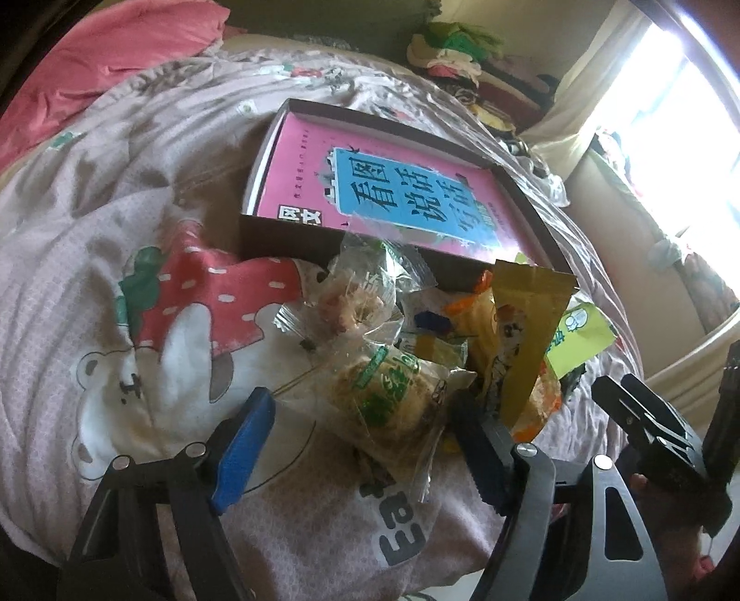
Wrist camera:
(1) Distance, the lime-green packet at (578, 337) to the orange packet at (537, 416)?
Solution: 0.066 metres
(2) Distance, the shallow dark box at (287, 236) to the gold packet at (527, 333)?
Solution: 0.123 metres
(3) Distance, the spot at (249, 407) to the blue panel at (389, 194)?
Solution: 0.211 metres
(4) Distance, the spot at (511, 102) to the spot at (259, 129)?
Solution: 1.781 metres
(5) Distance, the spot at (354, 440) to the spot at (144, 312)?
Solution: 0.116 metres
